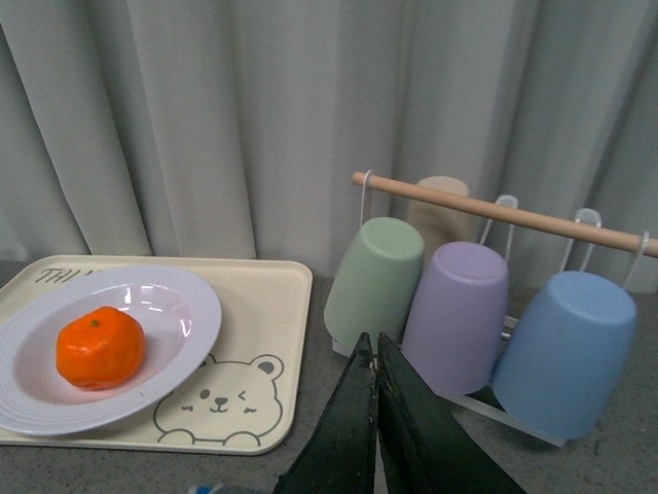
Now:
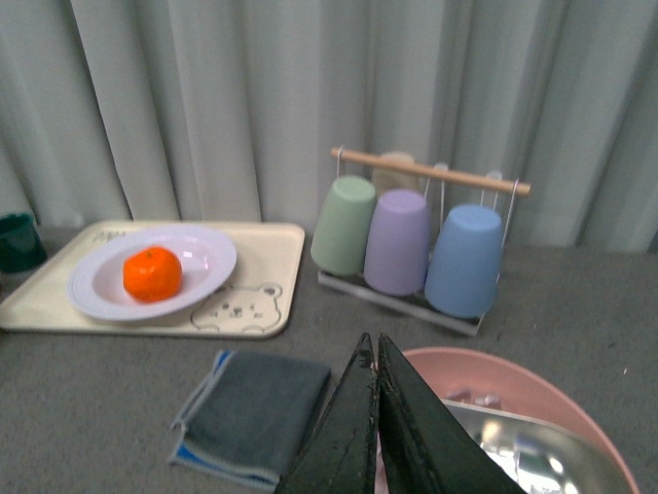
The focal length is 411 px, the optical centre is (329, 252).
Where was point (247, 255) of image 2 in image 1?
[236, 306]
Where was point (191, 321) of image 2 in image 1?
[154, 421]
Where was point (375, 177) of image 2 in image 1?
[413, 211]
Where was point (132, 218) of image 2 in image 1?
[89, 251]
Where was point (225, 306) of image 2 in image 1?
[204, 393]
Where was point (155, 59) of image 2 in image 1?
[109, 44]
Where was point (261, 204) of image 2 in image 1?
[256, 236]
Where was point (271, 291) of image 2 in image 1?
[269, 367]
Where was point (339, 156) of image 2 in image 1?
[365, 183]
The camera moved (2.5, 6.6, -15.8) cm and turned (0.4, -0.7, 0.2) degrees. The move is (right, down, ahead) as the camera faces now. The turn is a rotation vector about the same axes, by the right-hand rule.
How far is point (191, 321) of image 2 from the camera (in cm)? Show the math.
In image 1: (154, 421)
Lens distortion: small
Without the rotation = (154, 421) rotated by (-0.4, 0.7, -0.2) degrees = (160, 424)
Parallax in y = 424 - 321 = 103 px
Pixels from centre = 424 - 252 = 172 px
Depth = (focal length * move down - pixels from centre * move ahead) / parallax = (411 * 6.6 - 172 * (-15.8)) / 103 = (2712.6 - (-2717.6)) / 103 = 5430.2 / 103 = 52.7 cm
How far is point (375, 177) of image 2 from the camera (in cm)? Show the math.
In image 1: (413, 211)
Lens distortion: small
Without the rotation = (413, 211) rotated by (-0.4, 0.7, -0.2) degrees = (418, 213)
Parallax in x = 418 - 375 = 43 px
Pixels from centre = 418 - 329 = 89 px
Depth = (focal length * move right - pixels from centre * move ahead) / parallax = (411 * 2.5 - 89 * (-15.8)) / 43 = (1027.5 - (-1406.2)) / 43 = 2433.7 / 43 = 56.6 cm
